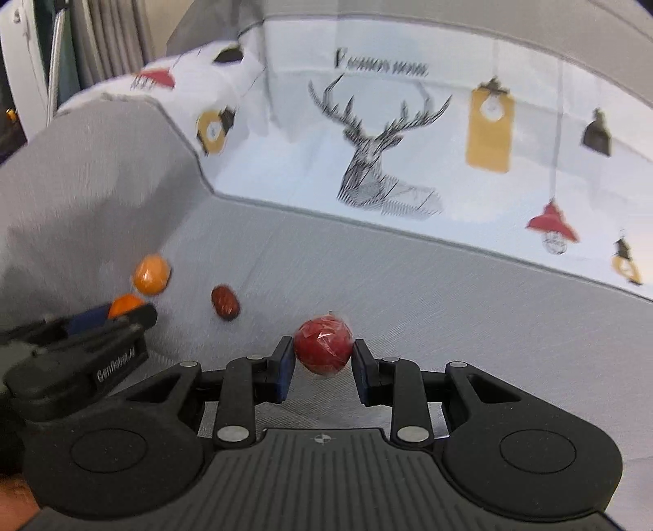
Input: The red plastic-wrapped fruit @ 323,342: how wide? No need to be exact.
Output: My estimate is 3 centimetres.
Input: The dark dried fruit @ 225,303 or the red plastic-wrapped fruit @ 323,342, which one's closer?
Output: That would be the red plastic-wrapped fruit.
